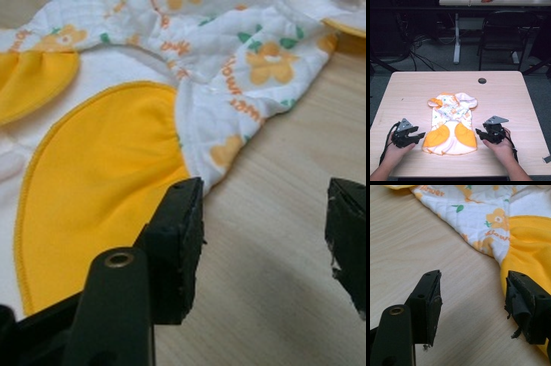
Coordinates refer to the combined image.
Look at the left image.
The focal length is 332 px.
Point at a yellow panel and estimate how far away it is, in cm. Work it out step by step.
Location: (96, 174)
Edge pixels: (17, 275), (172, 89)
Apparent span = √((172 - 17)² + (275 - 89)²) = 242 px
True span ≈ 11.1 cm
Depth = focal length × true span / apparent span = 332 × 11.1 / 242 = 15.2 cm
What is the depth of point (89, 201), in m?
0.144
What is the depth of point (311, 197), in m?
0.148
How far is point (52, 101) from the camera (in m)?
0.188
